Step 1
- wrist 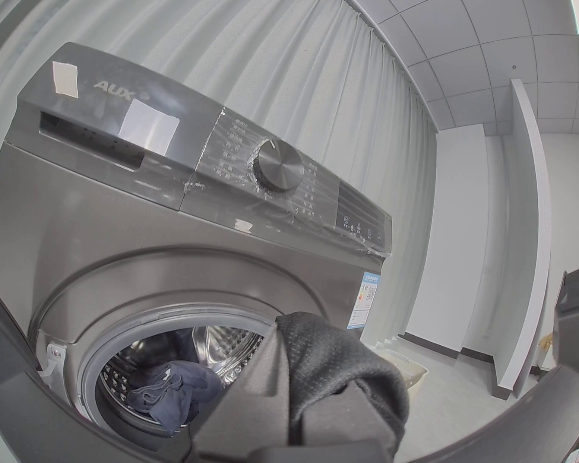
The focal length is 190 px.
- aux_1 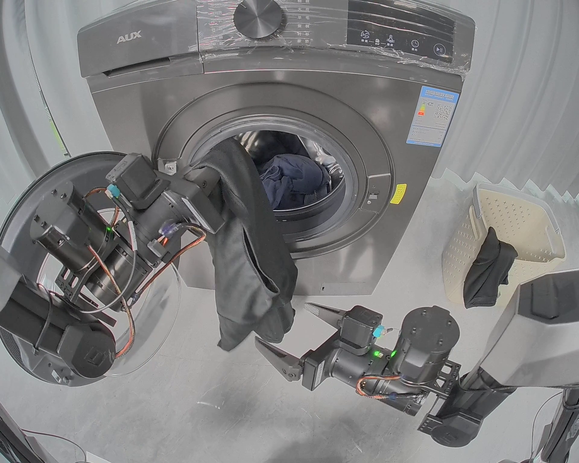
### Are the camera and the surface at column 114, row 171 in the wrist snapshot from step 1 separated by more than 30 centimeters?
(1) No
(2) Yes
1

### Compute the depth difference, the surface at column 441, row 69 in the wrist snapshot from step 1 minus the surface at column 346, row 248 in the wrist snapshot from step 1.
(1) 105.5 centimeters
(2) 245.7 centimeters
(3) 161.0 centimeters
1

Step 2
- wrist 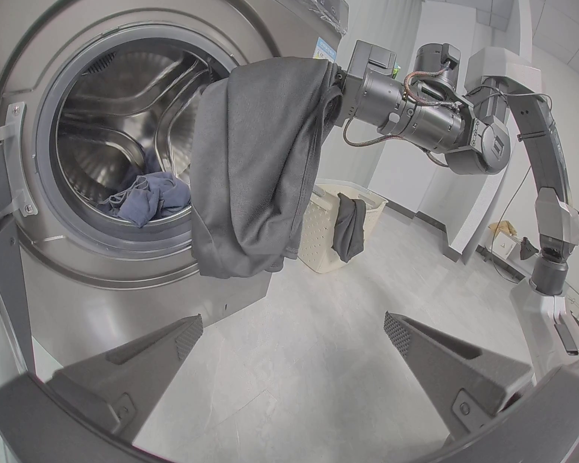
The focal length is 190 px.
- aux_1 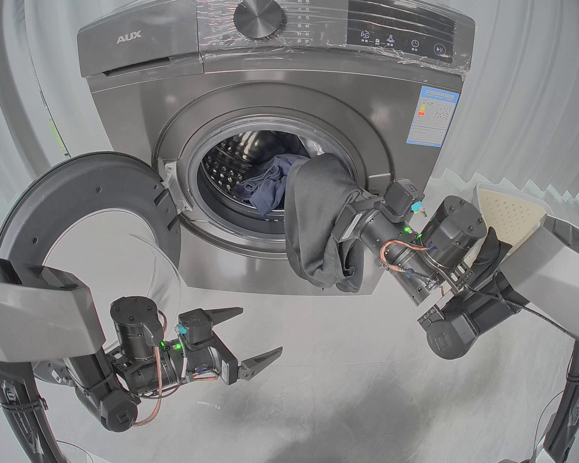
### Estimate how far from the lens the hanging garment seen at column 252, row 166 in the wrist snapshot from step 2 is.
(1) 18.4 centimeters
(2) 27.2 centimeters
1

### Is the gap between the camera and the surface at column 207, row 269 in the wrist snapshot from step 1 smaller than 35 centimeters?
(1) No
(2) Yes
2

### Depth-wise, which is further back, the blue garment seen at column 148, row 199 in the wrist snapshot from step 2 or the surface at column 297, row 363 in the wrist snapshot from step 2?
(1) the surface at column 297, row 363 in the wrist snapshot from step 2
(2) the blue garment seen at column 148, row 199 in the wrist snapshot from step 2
1

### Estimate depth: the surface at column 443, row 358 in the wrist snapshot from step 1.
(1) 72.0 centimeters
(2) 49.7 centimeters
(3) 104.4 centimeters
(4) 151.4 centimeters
4

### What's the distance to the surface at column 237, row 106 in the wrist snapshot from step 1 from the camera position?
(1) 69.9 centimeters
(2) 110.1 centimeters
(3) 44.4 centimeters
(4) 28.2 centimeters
1

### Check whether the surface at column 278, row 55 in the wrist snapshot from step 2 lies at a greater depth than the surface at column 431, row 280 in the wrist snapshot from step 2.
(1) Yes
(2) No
2

